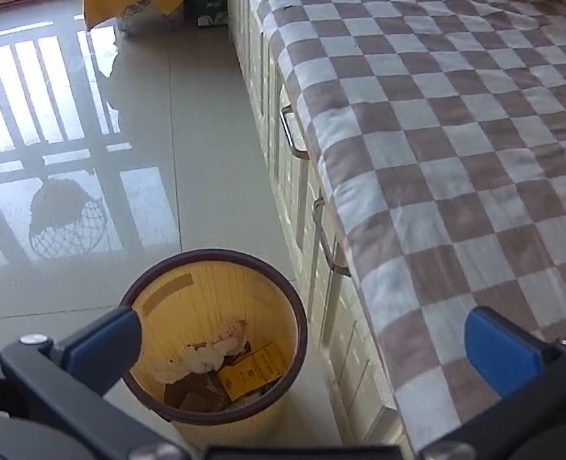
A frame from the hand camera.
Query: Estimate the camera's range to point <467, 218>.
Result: Approx. 34.9 centimetres
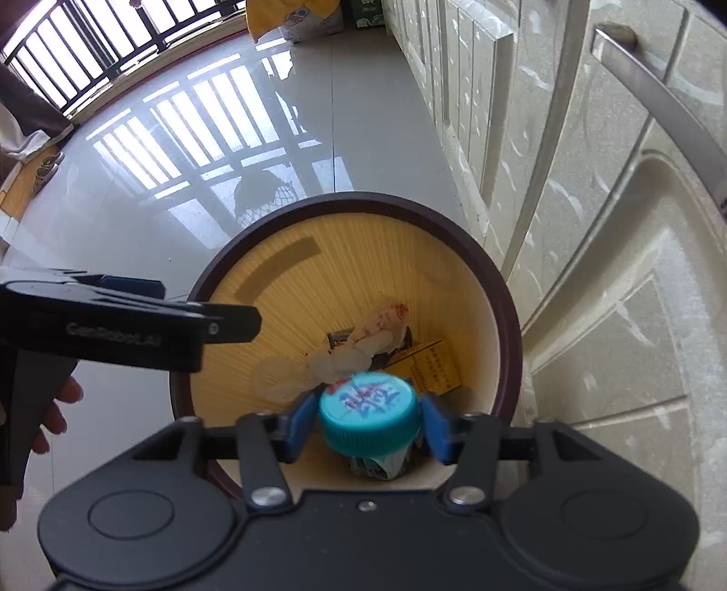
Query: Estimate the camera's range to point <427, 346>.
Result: Approx. 35.3 centimetres
